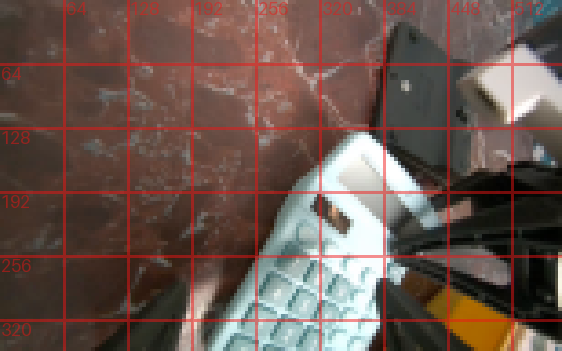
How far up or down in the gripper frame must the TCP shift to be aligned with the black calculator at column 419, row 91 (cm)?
7.0 up
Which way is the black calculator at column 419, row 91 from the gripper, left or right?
right
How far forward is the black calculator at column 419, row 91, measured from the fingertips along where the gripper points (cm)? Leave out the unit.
13.2
